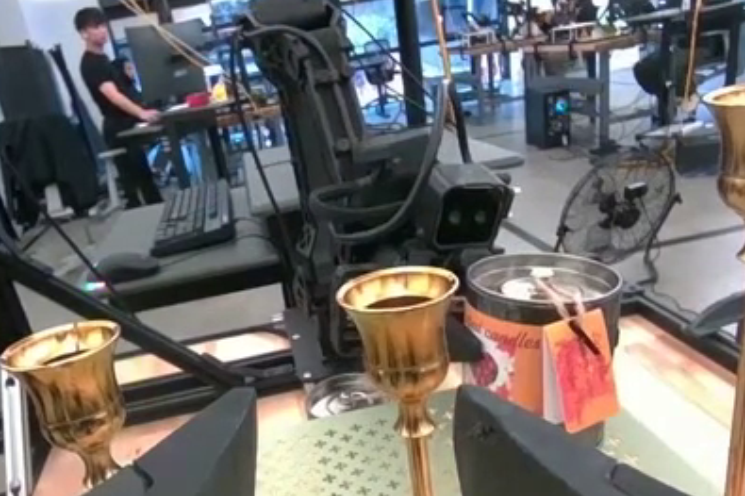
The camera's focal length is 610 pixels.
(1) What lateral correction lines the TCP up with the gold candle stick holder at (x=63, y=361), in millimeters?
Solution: 73 millimeters to the left
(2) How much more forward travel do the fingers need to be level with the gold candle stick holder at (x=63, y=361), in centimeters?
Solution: 4.7 centimeters
